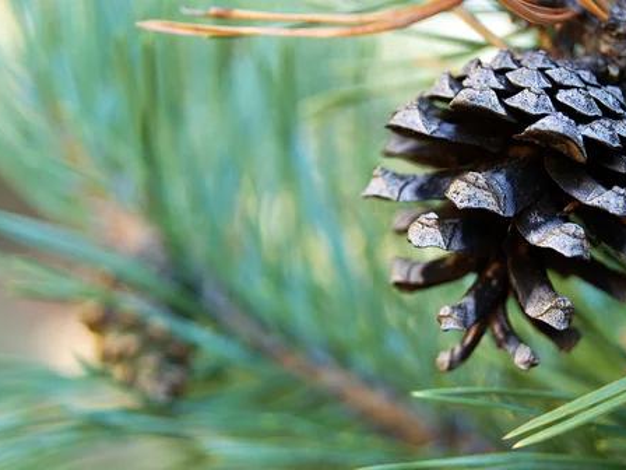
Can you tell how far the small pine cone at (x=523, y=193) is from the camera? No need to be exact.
17cm
